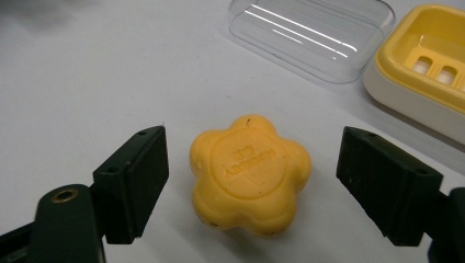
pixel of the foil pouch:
not visible
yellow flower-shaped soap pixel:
column 250, row 174
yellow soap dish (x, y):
column 433, row 60
